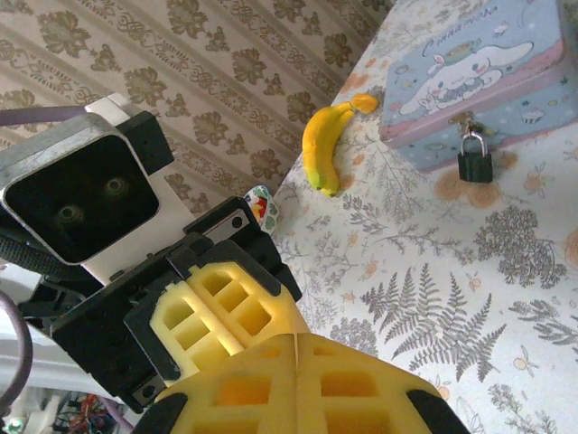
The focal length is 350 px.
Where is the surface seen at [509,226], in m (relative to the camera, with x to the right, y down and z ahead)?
(0.196, 0.009, 0.314)

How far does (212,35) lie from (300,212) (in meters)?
0.363

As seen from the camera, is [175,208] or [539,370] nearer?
[175,208]

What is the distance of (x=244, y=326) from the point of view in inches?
4.79

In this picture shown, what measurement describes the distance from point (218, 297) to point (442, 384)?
0.843 ft

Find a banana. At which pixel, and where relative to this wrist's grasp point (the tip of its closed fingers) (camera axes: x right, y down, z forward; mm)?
(323, 145), offset (50, -149, 467)

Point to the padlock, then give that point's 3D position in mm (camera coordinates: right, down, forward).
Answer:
[475, 161], at (180, -54, 342)

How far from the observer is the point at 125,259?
0.159 meters

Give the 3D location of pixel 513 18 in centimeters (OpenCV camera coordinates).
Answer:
(20.2, -18.0, 31.8)

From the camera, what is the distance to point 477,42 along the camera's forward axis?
13.39 inches

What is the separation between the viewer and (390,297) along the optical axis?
1.244 ft

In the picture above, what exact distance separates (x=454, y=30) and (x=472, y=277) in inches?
10.23

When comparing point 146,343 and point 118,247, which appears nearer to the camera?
point 146,343

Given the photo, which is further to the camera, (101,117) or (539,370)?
(539,370)

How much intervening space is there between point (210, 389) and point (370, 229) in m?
0.403

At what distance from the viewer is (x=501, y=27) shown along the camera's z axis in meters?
0.325

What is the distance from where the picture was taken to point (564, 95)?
0.288 m

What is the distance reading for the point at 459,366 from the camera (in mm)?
295

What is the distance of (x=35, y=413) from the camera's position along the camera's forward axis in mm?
1217

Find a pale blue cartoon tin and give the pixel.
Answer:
[470,68]
